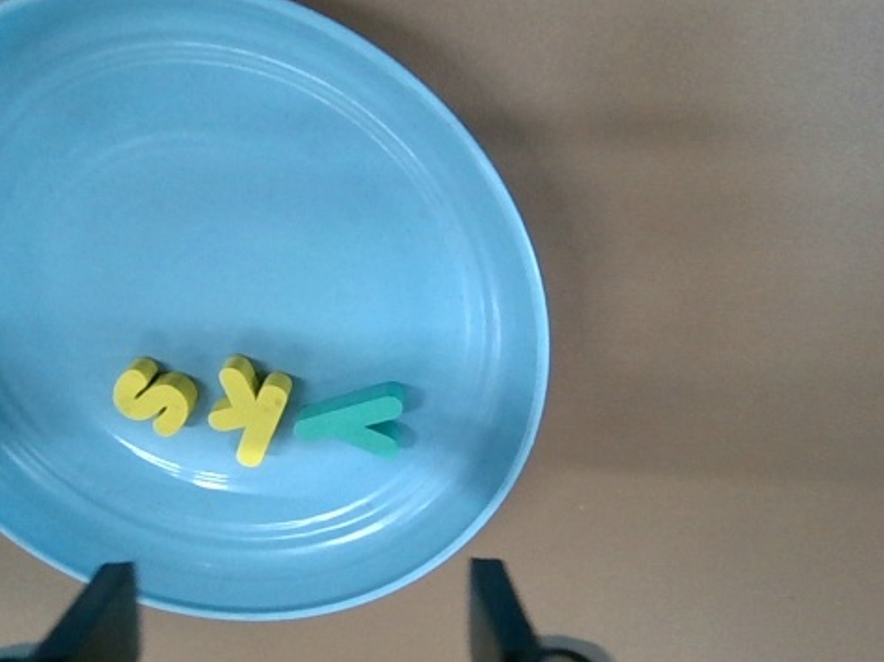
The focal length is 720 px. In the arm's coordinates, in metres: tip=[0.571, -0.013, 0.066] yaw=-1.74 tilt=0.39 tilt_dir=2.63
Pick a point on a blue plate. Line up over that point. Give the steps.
Blue plate: at (121, 175)
Spot straight below the gripper: (345, 424)
Gap right in the picture ~ -0.064 m
Gap up in the picture ~ 0.075 m
Picture right, in the arm's axes = (cos(yaw), sin(yaw)) = (cos(-1.74), sin(-1.74)) = (-0.168, -0.986)
Picture up, in the arm's axes = (-sin(yaw), cos(yaw)) = (0.986, -0.168)
Move = gap right * picture right + gap up * picture up = -0.064 * (-0.168, -0.986) + 0.075 * (0.986, -0.168) = (0.085, 0.051) m
Goal = tip + move = (0.571, -0.013) + (0.085, 0.051) = (0.656, 0.038) m
Length of the move = sqrt(0.085**2 + 0.051**2) = 0.099 m
Already lined up (within 0.02 m)? 0.099 >= 0.02, so no
